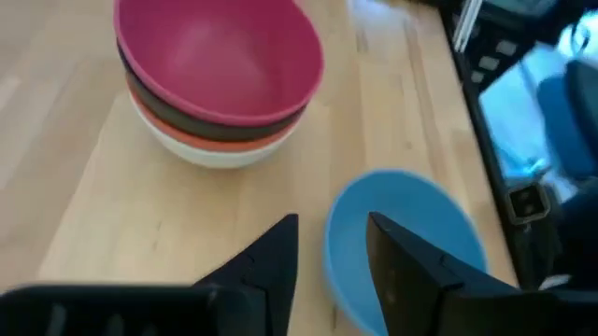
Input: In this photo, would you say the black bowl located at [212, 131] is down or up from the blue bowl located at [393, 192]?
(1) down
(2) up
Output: (2) up
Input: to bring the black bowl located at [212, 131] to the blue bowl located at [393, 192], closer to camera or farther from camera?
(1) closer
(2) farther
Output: (2) farther
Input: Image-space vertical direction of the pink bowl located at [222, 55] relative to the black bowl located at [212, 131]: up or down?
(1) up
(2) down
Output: (1) up
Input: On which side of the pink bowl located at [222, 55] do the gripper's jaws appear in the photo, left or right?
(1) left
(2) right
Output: (2) right
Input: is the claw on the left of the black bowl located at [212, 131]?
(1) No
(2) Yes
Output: (1) No
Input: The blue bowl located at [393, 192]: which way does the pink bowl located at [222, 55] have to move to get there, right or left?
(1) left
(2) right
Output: (2) right
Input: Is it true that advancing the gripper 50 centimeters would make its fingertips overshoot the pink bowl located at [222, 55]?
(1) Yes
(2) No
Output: (1) Yes
